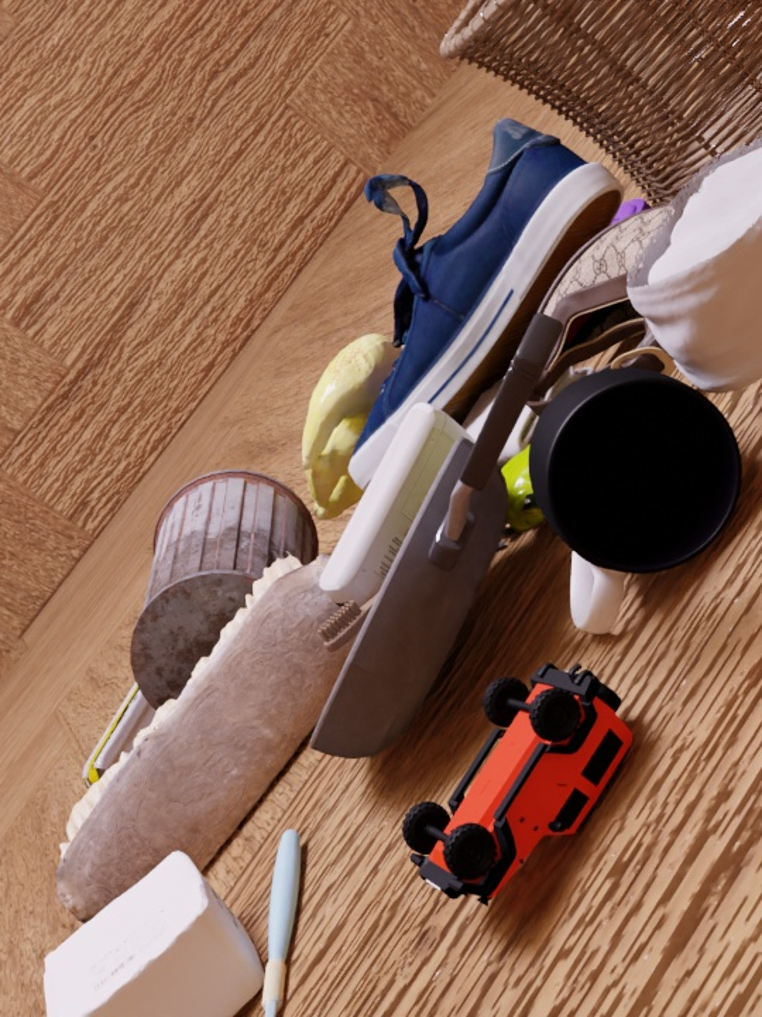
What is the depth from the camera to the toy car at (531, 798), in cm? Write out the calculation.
Edges: (591, 672), (446, 895)
True span across the view ~ 10.2 cm
Span in the image = sqrt((591 - 446)**2 + (895 - 672)**2) = 266 px
Focal length ~ 1290 px
Depth = focal length * true span / span in the image = 1290 * 10.2 / 266 = 49.5 cm
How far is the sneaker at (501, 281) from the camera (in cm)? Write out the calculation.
Edges: (578, 156), (351, 477)
True span across the view ~ 27.2 cm
Span in the image = sqrt((578 - 351)**2 + (477 - 156)**2) = 393 px
Depth = focal length * true span / span in the image = 1290 * 27.2 / 393 = 89.3 cm
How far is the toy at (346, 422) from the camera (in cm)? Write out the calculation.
Edges: (366, 334), (317, 517)
True span across the view ~ 14.9 cm
Span in the image = sqrt((366 - 317)**2 + (517 - 334)**2) = 189 px
Depth = focal length * true span / span in the image = 1290 * 14.9 / 189 = 101.7 cm
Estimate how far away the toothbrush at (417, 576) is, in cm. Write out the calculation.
Edges: (496, 469), (352, 660)
True span across the view ~ 14.4 cm
Span in the image = sqrt((496 - 352)**2 + (660 - 469)**2) = 239 px
Depth = focal length * true span / span in the image = 1290 * 14.4 / 239 = 77.7 cm
